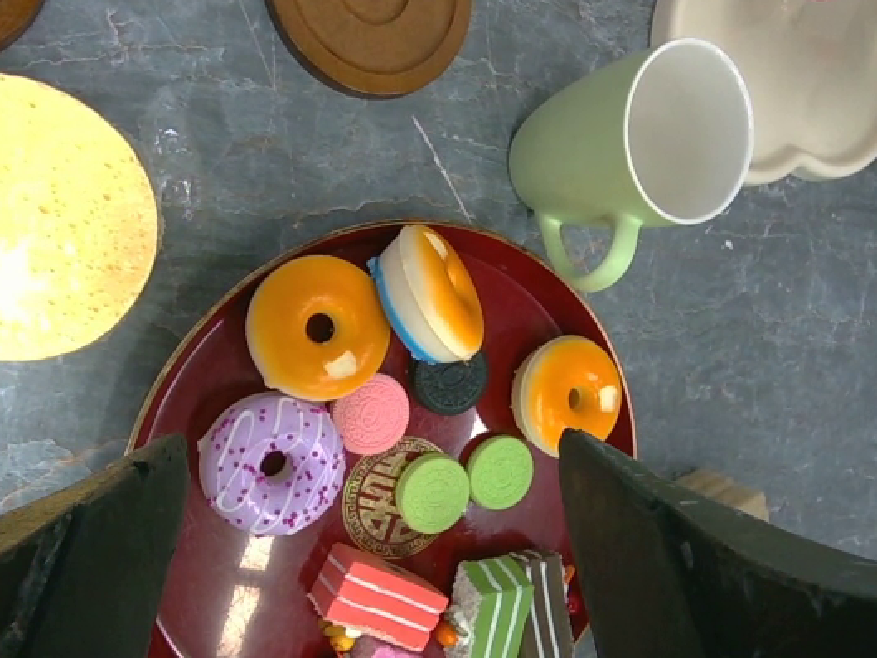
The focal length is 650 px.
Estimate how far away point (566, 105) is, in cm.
31.7
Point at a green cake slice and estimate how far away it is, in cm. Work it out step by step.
Position in the image: (493, 590)
Edges: (448, 609), (522, 628)
Span in the image = √((522 - 448)² + (628 - 609)²) = 76 px
Physical span ≈ 4.4 cm
Distance from the camera = focal length × physical span / span in the image = 650 × 4.4 / 76 = 37.6 cm
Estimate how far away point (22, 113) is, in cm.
23.6
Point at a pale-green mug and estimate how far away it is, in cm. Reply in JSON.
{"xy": [665, 98], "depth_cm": 32.5}
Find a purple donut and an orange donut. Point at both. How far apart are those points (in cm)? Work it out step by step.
Purple donut: at (272, 451), depth ≈ 31.9 cm
Orange donut: at (315, 327), depth ≈ 31.0 cm
Offset across the image ≈ 6.4 cm
Depth offset = 31.9 - 31.0 = 0.9 cm
Total distance = √(offset across the image² + depth offset²) = √(6.4² + 0.9²) = 6.5 cm
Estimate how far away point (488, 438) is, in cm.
38.0
